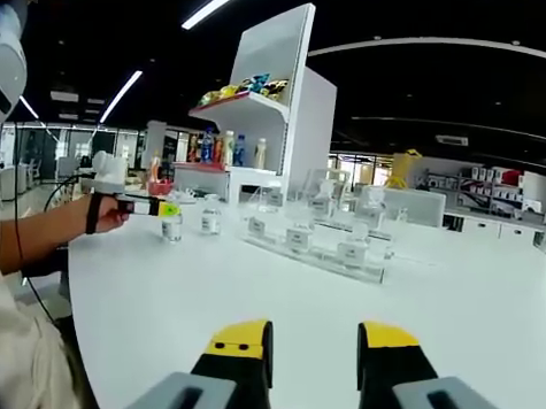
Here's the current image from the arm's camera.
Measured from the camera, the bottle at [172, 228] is 47.2 centimeters away.
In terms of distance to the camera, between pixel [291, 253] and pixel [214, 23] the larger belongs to pixel [214, 23].
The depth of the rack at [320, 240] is 44.3 centimeters.
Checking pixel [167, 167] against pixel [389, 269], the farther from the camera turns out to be pixel [167, 167].
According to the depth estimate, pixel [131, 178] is 123.6 centimeters from the camera.
